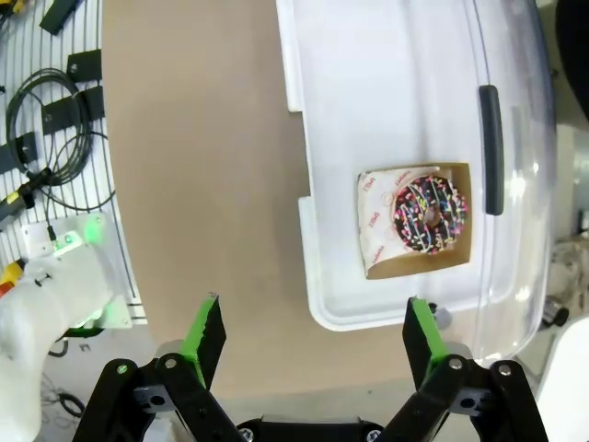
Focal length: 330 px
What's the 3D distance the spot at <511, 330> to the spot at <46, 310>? 70.3 centimetres
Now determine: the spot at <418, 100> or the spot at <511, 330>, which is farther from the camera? the spot at <511, 330>
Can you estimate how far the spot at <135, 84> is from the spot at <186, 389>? 40.3 centimetres
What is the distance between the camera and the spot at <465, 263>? 38.9 centimetres
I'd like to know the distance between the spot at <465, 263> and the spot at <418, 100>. 21.3 centimetres
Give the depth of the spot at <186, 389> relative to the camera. 8.3 centimetres
